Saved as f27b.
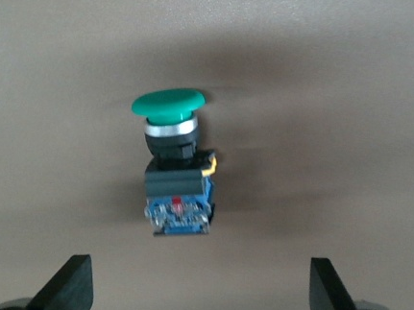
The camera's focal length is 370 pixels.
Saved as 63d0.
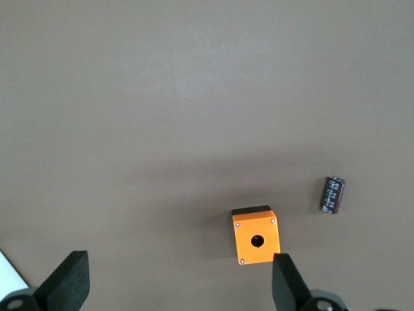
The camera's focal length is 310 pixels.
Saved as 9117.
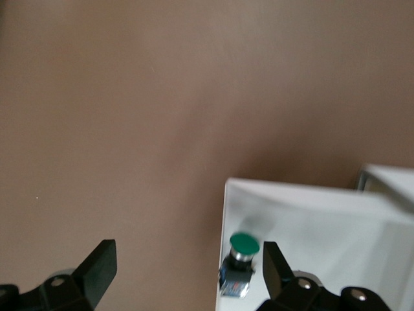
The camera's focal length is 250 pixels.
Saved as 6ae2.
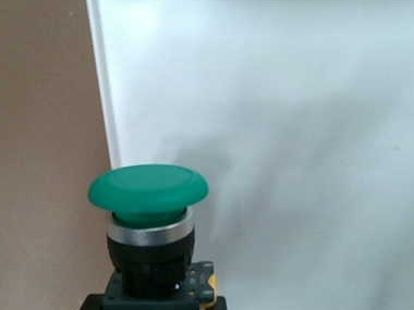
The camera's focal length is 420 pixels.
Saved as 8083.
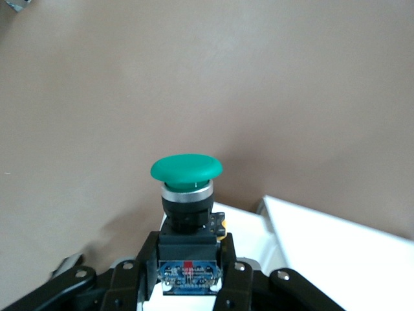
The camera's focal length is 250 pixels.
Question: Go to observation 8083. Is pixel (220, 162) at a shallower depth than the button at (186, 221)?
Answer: no

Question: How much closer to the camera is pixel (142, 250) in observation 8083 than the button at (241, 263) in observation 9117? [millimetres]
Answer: 183 millimeters

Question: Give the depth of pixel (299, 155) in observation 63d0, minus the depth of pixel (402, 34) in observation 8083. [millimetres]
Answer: 145 millimeters

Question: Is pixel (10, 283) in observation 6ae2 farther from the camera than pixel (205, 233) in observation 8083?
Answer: yes

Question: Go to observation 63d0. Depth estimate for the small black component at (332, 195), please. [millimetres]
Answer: 552 millimeters

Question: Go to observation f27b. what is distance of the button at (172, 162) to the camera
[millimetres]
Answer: 207 millimeters

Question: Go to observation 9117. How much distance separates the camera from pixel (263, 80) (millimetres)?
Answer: 346 millimeters

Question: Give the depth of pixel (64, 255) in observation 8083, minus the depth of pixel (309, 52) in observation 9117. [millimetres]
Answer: 252 millimeters

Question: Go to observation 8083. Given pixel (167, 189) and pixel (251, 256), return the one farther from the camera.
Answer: pixel (251, 256)

